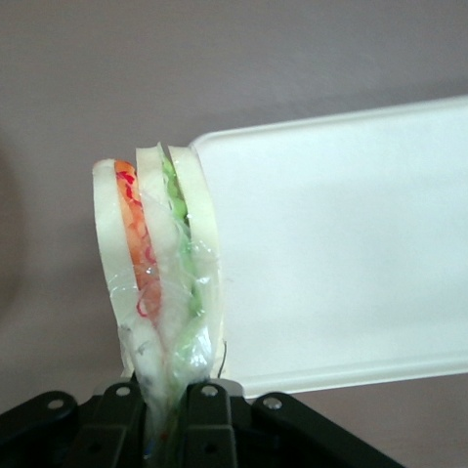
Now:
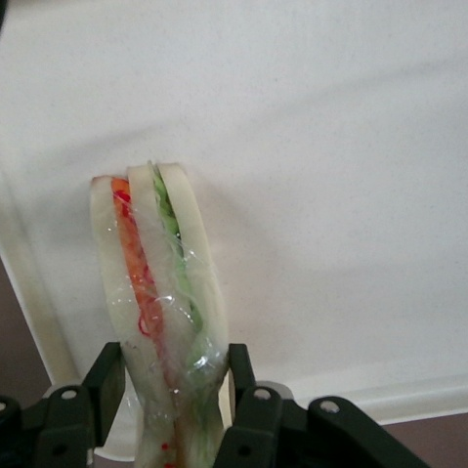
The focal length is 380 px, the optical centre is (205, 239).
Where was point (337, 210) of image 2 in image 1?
[381, 250]
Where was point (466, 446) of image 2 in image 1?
[451, 406]
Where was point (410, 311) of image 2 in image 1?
[419, 312]
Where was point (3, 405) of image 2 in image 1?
on the gripper
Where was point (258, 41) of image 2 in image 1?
[347, 163]
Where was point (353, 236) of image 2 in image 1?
[388, 266]
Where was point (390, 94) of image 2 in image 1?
[411, 193]
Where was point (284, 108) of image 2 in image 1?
[357, 196]
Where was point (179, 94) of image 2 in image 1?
[305, 184]
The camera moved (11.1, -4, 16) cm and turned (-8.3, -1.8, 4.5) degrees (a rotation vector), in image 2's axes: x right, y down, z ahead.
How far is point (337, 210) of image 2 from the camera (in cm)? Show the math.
Match in image 1: (381, 250)
Lens distortion: small
Corrected for the turn = (381, 250) rotated by (8.3, 1.8, -4.5) degrees = (396, 180)
Parallax in x = 396 - 337 = 59 px
Pixels from centre = 396 - 205 = 191 px
Depth = (focal length * move right - pixels from centre * move ahead) / parallax = (380 * 11.1 - 191 * 16) / 59 = (4218 - 3056) / 59 = 1162 / 59 = 19.7 cm
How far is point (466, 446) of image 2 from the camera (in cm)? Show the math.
Match in image 1: (451, 406)
Lens distortion: small
Corrected for the turn = (451, 406) rotated by (8.3, 1.8, -4.5) degrees = (466, 327)
Parallax in y = 327 - 446 = -119 px
Pixels from centre = 327 - 239 = 88 px
Depth = (focal length * move down - pixels from centre * move ahead) / parallax = (380 * (-4) - 88 * 16) / (-119) = (-1520 - 1408) / (-119) = -2928 / (-119) = 24.6 cm
